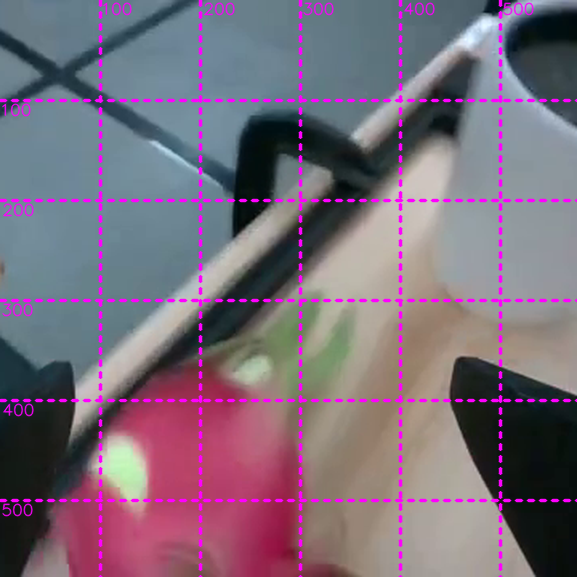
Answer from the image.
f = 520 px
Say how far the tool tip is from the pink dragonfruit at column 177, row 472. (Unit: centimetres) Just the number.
8.7

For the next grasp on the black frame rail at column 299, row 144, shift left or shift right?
right

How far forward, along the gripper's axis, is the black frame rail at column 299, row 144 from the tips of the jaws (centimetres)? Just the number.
27.4

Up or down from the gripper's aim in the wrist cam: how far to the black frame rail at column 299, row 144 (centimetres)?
3.0 up

